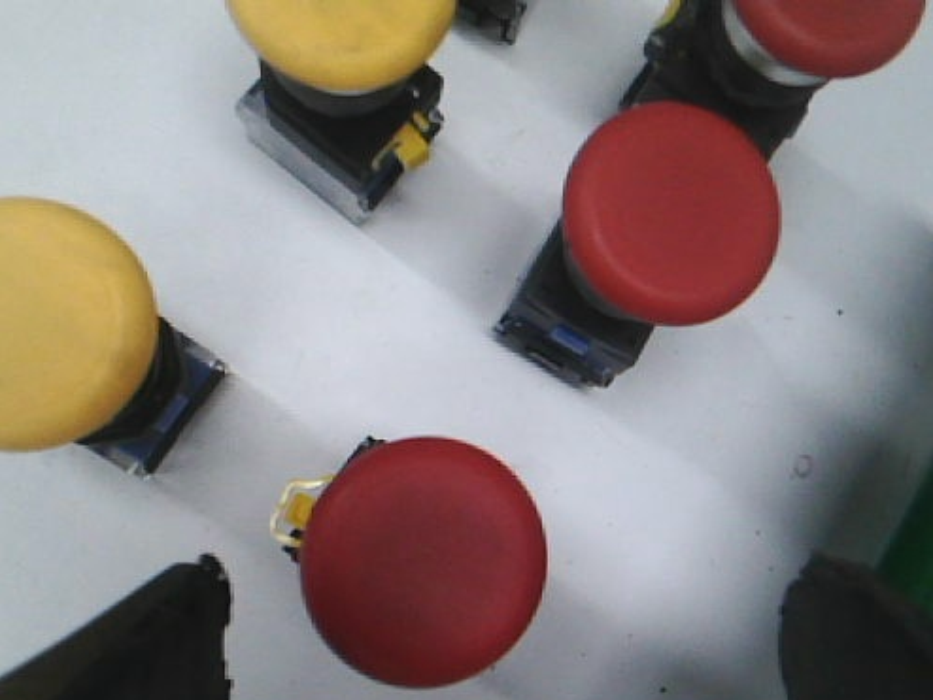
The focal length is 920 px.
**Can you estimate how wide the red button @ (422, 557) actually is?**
The width of the red button @ (422, 557) is 3.7cm.

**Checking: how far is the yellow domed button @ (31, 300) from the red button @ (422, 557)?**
The actual distance between the yellow domed button @ (31, 300) and the red button @ (422, 557) is close to 6.9cm.

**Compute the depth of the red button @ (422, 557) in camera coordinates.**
The photo places the red button @ (422, 557) at a depth of 14.1cm.

